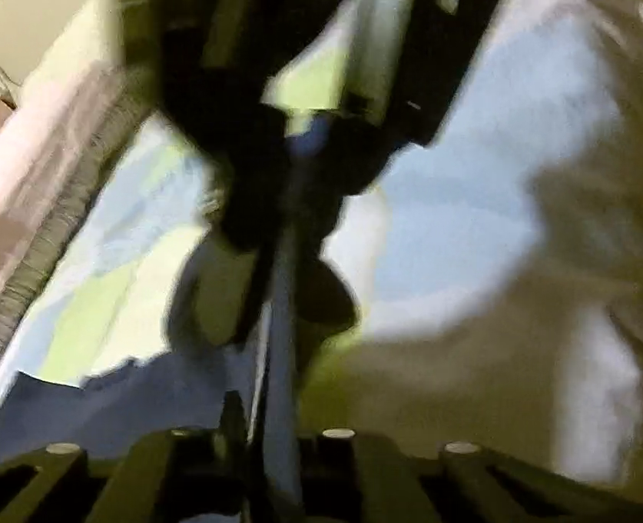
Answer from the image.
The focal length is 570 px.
between pixel <94, 13> and pixel <260, 147> which is further from camera
pixel <94, 13>
What is the distance between the camera and pixel <451, 40> in centimeters? Just the number.
15.3
Guess how far pixel <24, 253> is from the lens. Report lengths in centimeters. Just the number.
83.6
Looking at this photo, what's the depth of pixel <416, 258> in centimeters? Just the number.
23.6
Need the farther of pixel <230, 301> and pixel <102, 507> from the camera.
pixel <230, 301>
Please estimate how far pixel <451, 40> lies from pixel <416, 258>. Report lengths in centimeters. Just the number.
10.4
Distance between pixel <94, 13> and pixel <260, 147> please
Report lengths in centimeters. Just the number.
116.4
